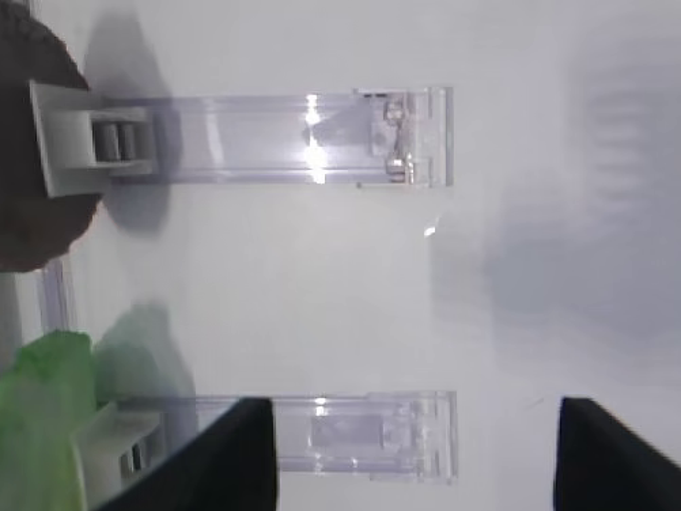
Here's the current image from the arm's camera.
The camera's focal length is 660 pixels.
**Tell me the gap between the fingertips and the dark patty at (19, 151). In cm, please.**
Something like 17.6 centimeters.

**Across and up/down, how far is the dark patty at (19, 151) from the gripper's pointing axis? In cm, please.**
Shift 12.8 centimeters left and 3.5 centimeters up.

